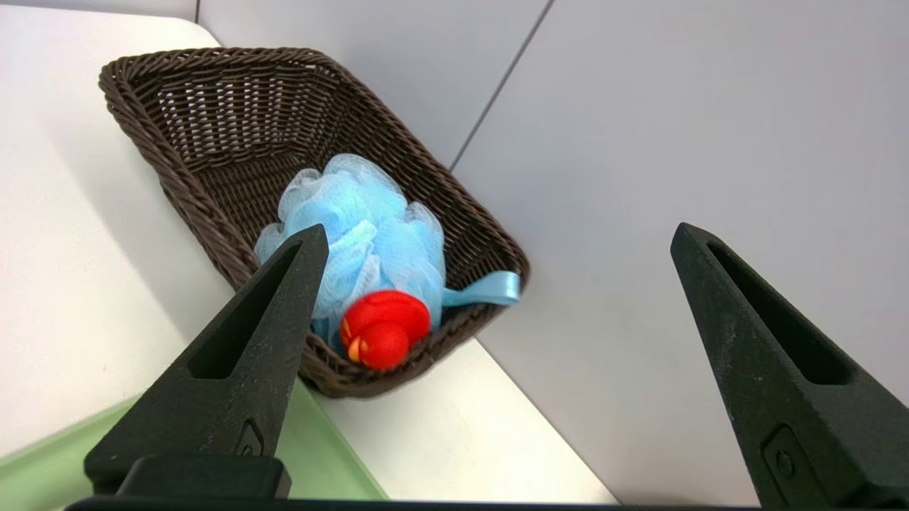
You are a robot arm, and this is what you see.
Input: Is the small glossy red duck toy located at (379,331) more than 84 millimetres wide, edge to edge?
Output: no
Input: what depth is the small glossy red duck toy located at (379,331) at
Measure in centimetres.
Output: Somewhere near 24.5 centimetres.
